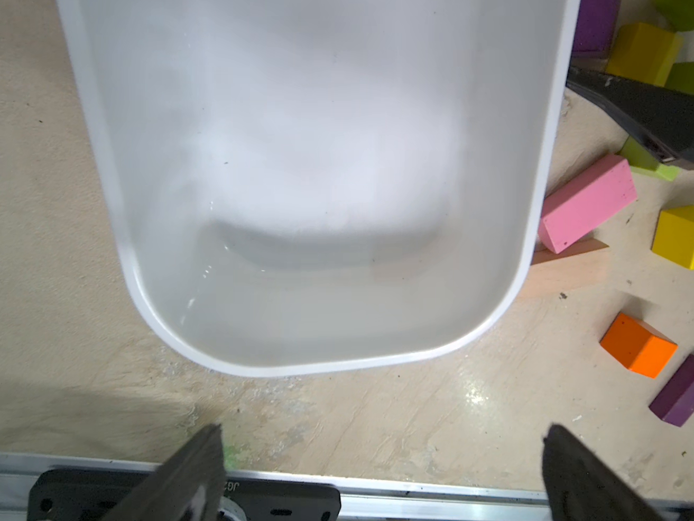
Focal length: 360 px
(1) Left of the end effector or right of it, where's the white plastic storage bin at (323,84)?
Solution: Left.
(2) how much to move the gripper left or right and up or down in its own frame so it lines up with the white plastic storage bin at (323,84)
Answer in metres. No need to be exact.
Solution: Left 0.03 metres, then up 0.07 metres.
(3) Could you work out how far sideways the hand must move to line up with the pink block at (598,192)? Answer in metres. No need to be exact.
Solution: Right 0.13 metres.
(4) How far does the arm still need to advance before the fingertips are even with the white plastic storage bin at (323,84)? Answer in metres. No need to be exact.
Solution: Around 0.13 metres.
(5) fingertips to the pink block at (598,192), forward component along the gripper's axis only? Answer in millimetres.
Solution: Around 139 millimetres.
